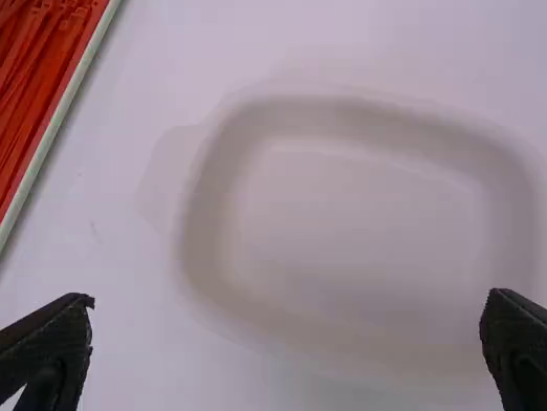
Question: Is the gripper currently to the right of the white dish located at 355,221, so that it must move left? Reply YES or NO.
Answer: NO

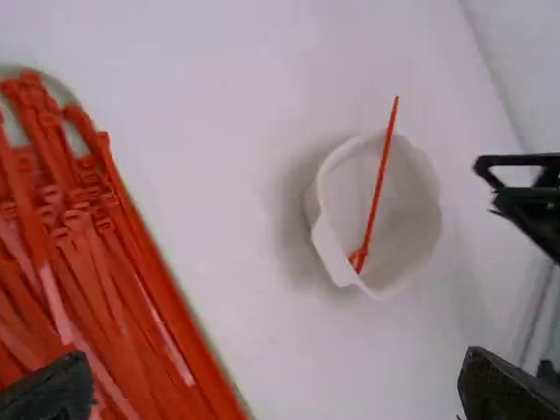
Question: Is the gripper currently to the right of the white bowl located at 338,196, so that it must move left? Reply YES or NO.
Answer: NO

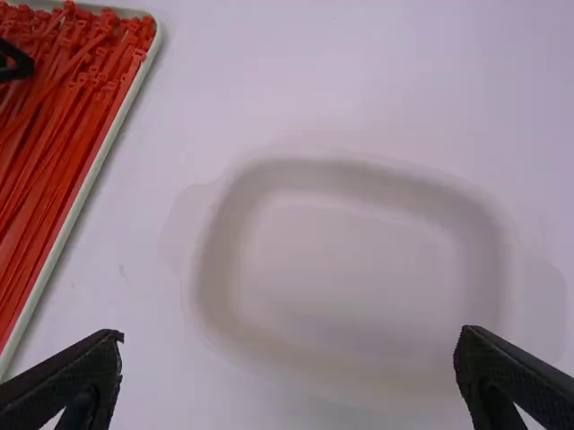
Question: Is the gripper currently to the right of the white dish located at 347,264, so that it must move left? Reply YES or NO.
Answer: NO

